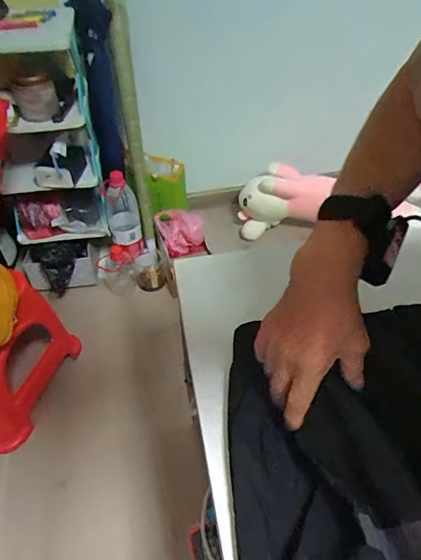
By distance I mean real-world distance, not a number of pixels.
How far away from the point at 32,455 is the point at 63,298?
39.9cm

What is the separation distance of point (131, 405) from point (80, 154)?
25.92 inches

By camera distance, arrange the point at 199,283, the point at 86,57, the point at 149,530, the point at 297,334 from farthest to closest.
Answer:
the point at 86,57 → the point at 149,530 → the point at 199,283 → the point at 297,334

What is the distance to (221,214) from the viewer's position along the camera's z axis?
153.1cm

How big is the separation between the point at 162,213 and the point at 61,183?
0.320m

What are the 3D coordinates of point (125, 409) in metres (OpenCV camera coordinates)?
(-0.210, 0.321, 1.058)

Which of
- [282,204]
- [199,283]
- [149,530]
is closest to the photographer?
[199,283]

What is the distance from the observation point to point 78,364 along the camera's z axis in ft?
3.424

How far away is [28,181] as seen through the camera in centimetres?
101.6

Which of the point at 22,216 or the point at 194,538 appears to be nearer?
the point at 194,538

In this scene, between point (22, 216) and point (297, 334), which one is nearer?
point (297, 334)

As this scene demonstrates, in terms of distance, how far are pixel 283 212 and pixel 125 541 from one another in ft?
3.382

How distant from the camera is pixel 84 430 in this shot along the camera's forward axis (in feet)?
3.352

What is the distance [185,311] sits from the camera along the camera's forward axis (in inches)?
23.47

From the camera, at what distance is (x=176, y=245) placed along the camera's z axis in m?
1.250

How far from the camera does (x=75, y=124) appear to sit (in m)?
0.991

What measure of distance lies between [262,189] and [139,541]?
3.282ft

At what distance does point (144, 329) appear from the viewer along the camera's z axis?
45.05 inches

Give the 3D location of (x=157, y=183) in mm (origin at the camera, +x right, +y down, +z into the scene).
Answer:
(-158, -287, 1275)

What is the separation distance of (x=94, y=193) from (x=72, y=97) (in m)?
0.268

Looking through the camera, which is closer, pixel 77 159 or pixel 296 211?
pixel 77 159

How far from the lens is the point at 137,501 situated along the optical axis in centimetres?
100.6

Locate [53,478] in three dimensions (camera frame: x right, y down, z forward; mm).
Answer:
(-358, 453, 978)
